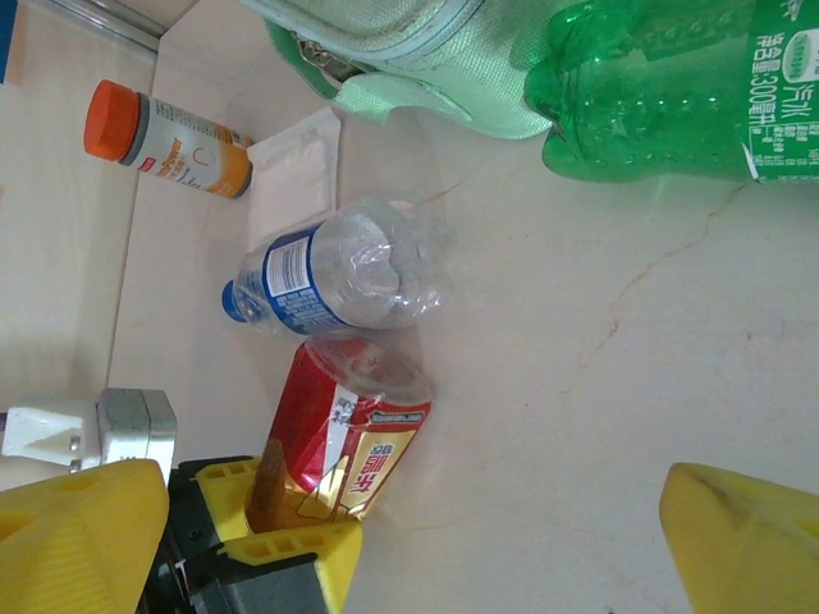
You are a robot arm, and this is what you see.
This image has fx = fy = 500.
1. How far to go forward till I'm level with the blue label at (291, 291)?
148 millimeters forward.
2. Robot, is the green bottle at (649, 86) under 300 millimeters from your finger tips?
yes
3. Is the blue label at (291, 291) positioned to the left or right of the gripper in this frame?
The blue label at (291, 291)? left.
4. Distance from the jaw tips to the white packet at (294, 184) along the approach axis?
About 276 millimeters, forward only.
5. Sighting down the gripper, is the white packet at (294, 184) within 40 millimeters of that line?
no
